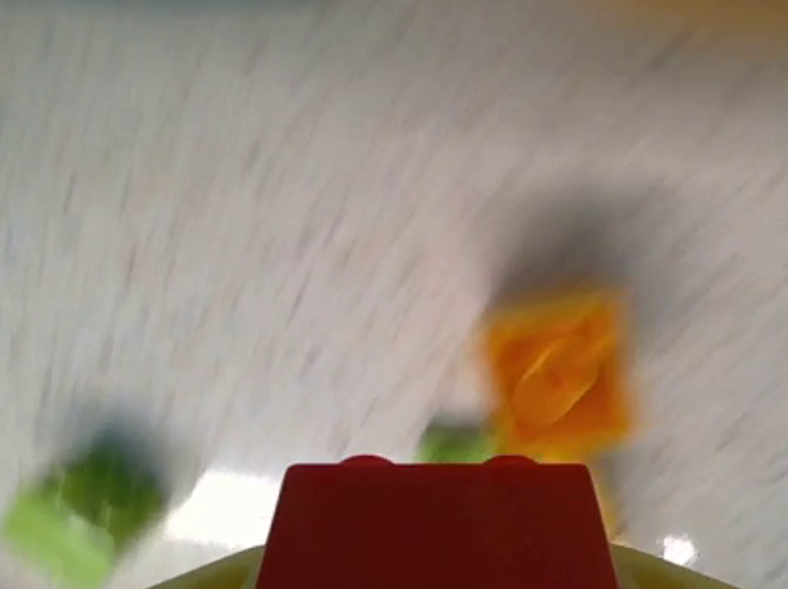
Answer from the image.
Q1. For my lab report, what is the width of the green brick located at (87,509)?
1. 2.7 in 2. 1.4 in
A1. 2

Q2. Depth comparison between the orange brick located at (557,366) and the red brick located at (439,572): which is farther?
1. the orange brick 2. the red brick
A2. 1

Q3. Looking at this photo, what's the depth of the green brick located at (87,509)?
1. 8.2 in 2. 5.0 in 3. 3.0 in
A3. 1

Q4. In this picture, how far from the camera is the table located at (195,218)?
1. 8.6 in 2. 27.8 in 3. 18.8 in 4. 12.7 in
A4. 1

Q5. How far is it from the orange brick located at (557,366) over to the red brick located at (439,572)?
1. 8.3 in 2. 4.2 in
A5. 2

